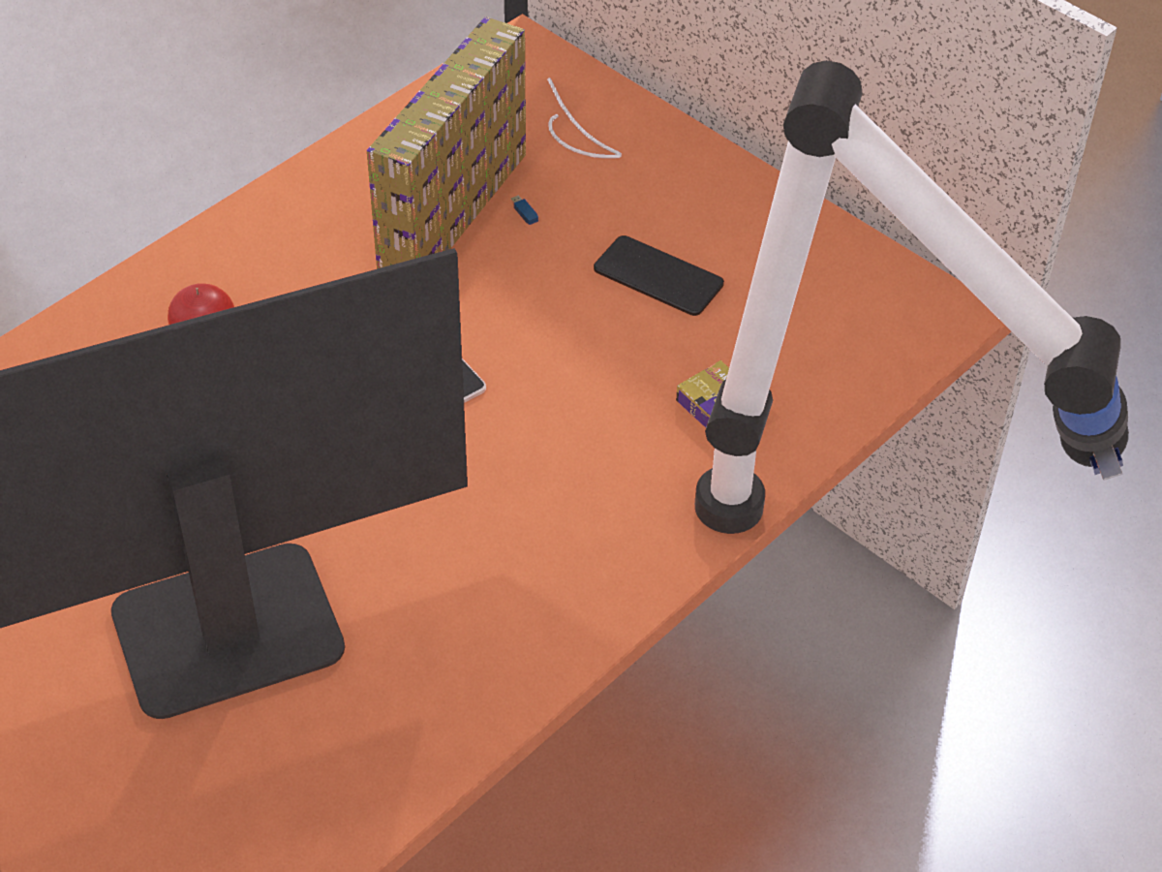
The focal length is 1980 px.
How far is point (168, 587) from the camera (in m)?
2.128
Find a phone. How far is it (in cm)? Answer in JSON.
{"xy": [658, 275], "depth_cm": 245.7}
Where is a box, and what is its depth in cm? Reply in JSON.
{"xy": [449, 146], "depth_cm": 237.8}
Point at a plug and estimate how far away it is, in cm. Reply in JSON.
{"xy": [525, 210], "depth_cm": 252.8}
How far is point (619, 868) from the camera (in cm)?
262.2
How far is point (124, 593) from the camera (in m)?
2.122
